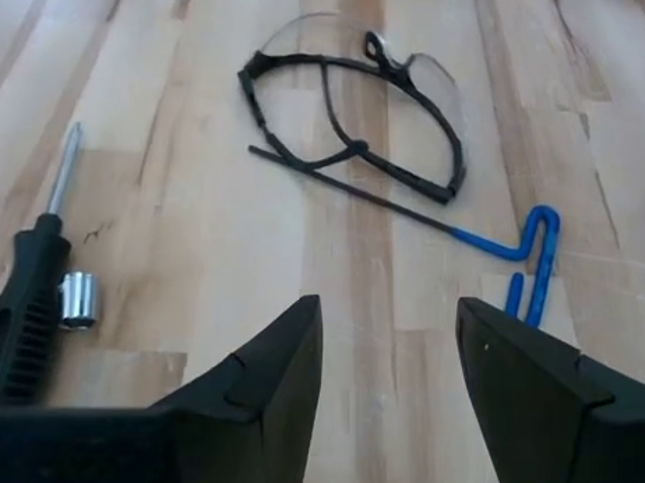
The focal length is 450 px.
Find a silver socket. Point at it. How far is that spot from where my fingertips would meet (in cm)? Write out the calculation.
Where the fingertips would meet: at (393, 318), depth ≈ 10.9 cm
Silver socket: at (80, 298), depth ≈ 18.6 cm
Forward = object depth − fingertip depth = 18.6 − 10.9 = 7.7 cm
Right of the fingertips ≈ -12.2 cm
Down from the fingertips ≈ 0.5 cm
Total distance = √(forward² + right² + down²) = √(7.7² + (-12.2)² + 0.5²) = 14.4 cm
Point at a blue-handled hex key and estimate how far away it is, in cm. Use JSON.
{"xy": [527, 253], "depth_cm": 23.2}
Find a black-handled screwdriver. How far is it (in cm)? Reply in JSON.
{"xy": [0, 323], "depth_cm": 17.0}
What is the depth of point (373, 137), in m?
0.264
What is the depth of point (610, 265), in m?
0.237
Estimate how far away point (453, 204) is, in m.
0.245
